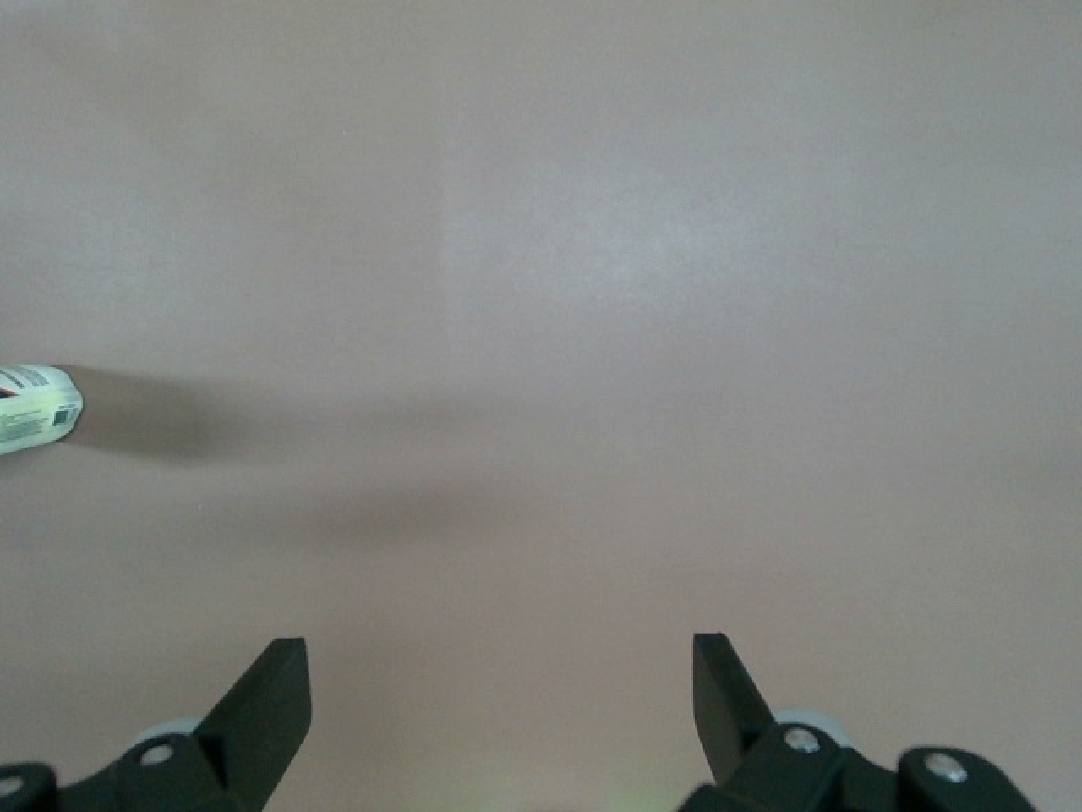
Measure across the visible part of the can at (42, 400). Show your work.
True size ≈ 7.0 cm
Edges: (42, 366), (42, 445)
Size in pixels = 445 - 366 = 79 px
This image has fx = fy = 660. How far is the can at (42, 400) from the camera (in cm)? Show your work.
Distance from the camera = focal length · true size / size in pixels = 660 · 7.0 / 79 = 58.5 cm
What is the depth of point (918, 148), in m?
0.596
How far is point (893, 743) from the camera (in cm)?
68.7
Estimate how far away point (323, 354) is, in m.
0.607
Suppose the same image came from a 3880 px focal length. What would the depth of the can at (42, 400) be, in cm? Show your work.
Distance from the camera = focal length · true size / size in pixels = 3880 · 7.0 / 79 = 343.8 cm
